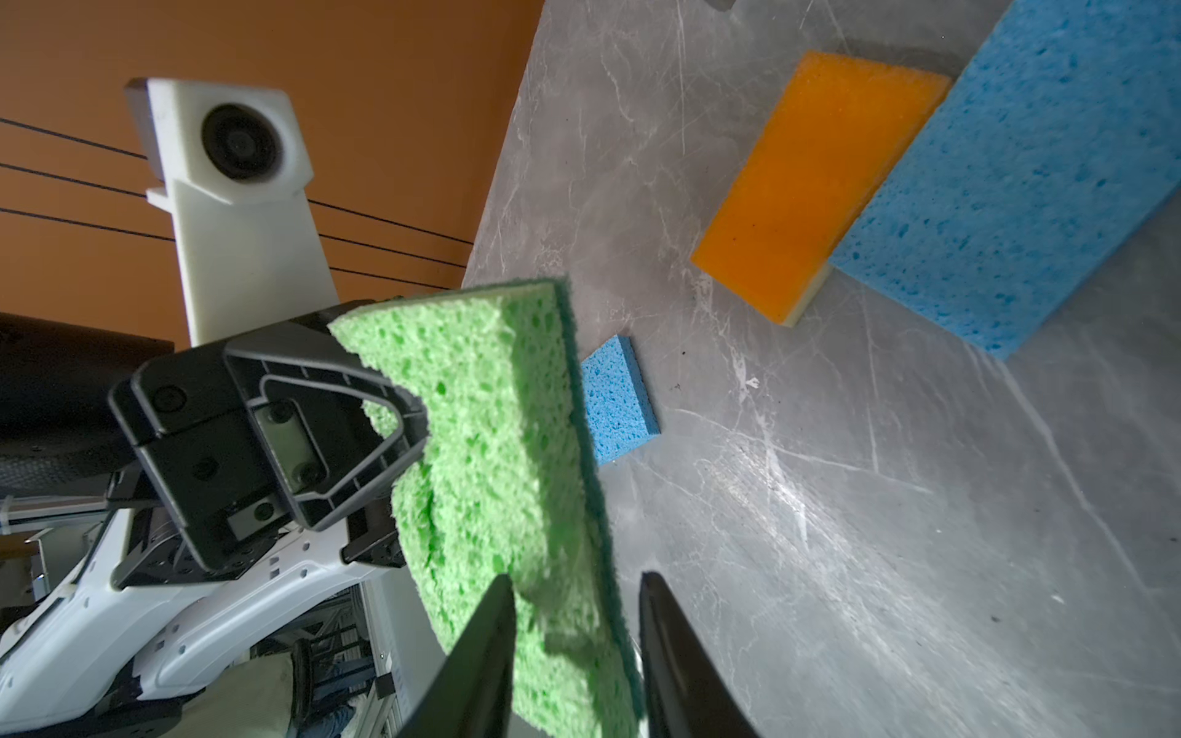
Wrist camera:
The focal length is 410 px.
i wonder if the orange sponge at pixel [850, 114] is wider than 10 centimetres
No.
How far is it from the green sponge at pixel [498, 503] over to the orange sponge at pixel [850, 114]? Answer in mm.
Approx. 227 millimetres.
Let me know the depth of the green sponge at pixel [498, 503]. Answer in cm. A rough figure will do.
Approx. 9 centimetres.
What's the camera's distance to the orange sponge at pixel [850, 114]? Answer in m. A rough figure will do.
Approx. 0.20 metres.
